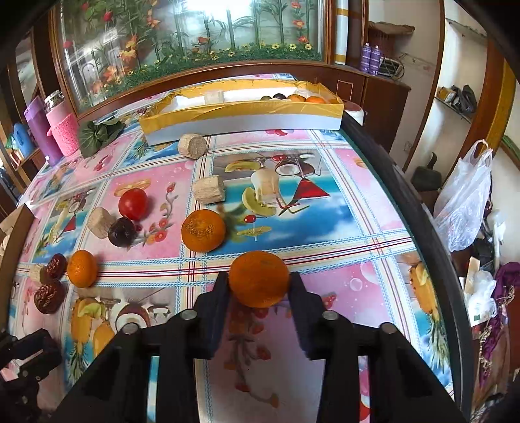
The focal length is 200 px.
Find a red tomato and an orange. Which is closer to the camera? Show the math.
Red tomato: pixel (132, 203), depth ≈ 15.4 cm
Orange: pixel (259, 279), depth ≈ 10.5 cm
Comparison: 10.5 < 15.4
Answer: orange
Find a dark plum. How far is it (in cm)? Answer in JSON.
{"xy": [121, 231], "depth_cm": 14.2}
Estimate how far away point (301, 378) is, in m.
0.089
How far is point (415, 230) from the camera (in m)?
0.142
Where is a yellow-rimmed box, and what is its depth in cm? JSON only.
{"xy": [242, 119], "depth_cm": 23.4}
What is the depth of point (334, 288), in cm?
12.3
